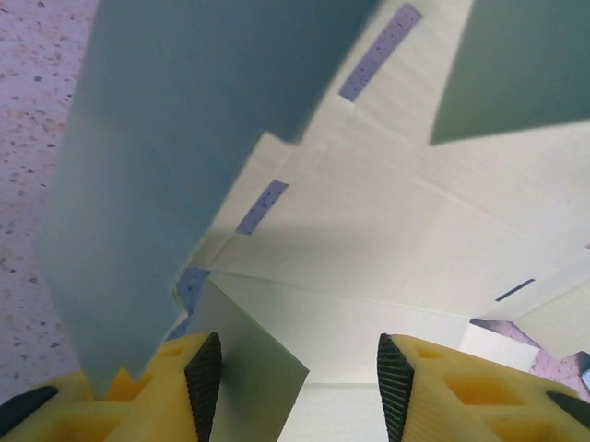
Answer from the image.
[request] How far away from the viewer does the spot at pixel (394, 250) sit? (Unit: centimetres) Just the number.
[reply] 13.1
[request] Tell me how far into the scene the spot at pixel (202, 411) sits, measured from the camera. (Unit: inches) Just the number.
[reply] 3.1
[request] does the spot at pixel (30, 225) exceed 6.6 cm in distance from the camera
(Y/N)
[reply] Y
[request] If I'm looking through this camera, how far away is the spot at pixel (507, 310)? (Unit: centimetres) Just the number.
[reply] 20.8
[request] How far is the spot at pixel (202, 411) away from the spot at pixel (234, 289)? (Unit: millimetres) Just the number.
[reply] 41
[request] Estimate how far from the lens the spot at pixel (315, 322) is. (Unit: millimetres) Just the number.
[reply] 136
